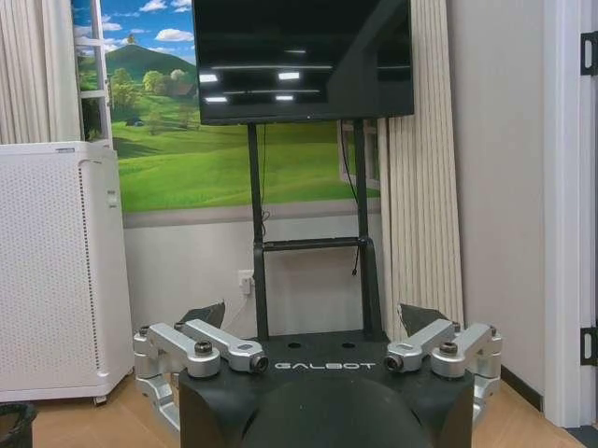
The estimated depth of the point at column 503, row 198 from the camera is 1.454 m.
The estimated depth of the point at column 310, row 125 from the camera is 1.852 m.
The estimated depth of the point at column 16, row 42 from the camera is 1.673 m.
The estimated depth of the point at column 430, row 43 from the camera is 1.684 m.
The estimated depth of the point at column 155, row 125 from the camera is 1.855 m.
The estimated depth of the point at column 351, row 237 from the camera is 1.844 m.
